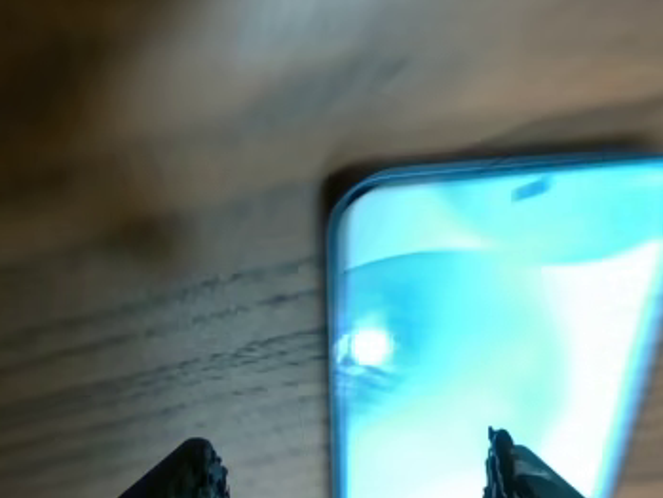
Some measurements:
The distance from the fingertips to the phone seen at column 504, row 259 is 5.0 centimetres.
